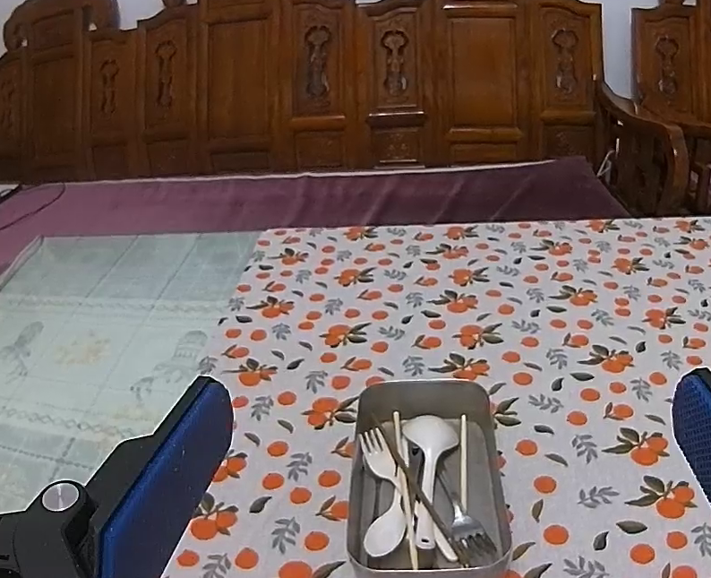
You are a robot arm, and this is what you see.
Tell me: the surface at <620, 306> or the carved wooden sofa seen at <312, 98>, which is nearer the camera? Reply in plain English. Closer: the surface at <620, 306>
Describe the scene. A metal tray of spoons, forks and sticks sits on a white cloth printed with orange fruit and leaves. Blue and black gripper jaws show at the left and right edges. Behind the table is carved wooden seating in front of a pale wall.
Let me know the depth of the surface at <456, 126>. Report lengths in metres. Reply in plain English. I'd say 1.471 metres.
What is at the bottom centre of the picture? It is a rectangular metal tray holding utensils.
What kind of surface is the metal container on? A table with a patterned cloth.
